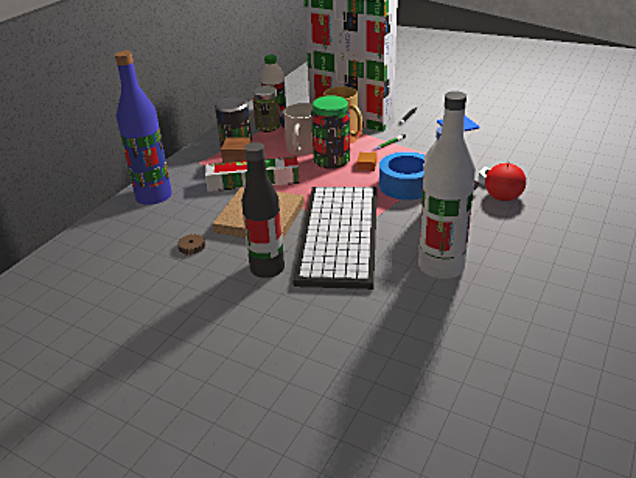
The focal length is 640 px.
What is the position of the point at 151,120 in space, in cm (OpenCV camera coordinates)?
(-31.6, -22.5, 119.6)

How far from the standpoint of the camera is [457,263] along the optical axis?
1045 mm

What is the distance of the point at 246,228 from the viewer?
1032mm

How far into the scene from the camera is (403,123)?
60.38 inches

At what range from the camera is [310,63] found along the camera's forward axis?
1517 mm

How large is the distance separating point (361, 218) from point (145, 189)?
436mm

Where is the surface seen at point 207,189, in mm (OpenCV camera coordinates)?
(-228, -103, 1310)

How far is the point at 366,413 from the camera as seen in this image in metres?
0.839

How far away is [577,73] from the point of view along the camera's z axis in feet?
5.675

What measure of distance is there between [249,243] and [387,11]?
631 mm

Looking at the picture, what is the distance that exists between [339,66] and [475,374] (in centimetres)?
84.3

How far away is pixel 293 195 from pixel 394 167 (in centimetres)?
22.1

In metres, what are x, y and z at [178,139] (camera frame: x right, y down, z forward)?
(-0.372, -0.265, 1.678)

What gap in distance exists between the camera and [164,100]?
5.217 ft

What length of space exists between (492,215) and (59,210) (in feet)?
2.965

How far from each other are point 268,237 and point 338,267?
5.05 inches

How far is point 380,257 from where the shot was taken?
3.638 feet

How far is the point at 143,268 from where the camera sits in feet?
3.640
